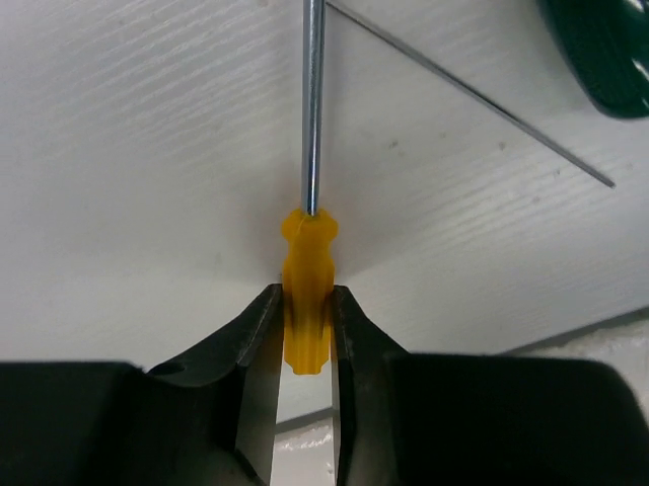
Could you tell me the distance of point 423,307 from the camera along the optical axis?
16.6 centimetres

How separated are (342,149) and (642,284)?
0.147 m

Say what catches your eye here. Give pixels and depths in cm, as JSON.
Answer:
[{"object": "yellow screwdriver", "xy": [306, 294], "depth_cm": 12.7}]

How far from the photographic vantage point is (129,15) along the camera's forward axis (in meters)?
0.100

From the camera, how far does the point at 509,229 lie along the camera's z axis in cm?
14.7

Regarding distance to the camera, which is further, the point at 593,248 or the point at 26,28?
the point at 593,248

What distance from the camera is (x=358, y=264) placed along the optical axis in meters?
0.151

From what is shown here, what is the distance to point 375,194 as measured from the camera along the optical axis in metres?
0.135

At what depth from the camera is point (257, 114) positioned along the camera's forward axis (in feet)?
0.382

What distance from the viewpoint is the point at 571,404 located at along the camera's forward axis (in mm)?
31

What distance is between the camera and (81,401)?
0.032m

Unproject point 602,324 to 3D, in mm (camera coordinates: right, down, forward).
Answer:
(131, 35, 182)

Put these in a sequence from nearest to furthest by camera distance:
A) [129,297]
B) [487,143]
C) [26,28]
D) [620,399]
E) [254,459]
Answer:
[620,399], [254,459], [26,28], [487,143], [129,297]

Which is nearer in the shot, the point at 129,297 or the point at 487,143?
the point at 487,143

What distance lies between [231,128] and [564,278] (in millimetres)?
145

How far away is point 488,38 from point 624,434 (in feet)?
0.361

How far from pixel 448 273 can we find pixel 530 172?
47 millimetres

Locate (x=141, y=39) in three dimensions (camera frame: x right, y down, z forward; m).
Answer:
(-0.047, -0.055, 0.103)
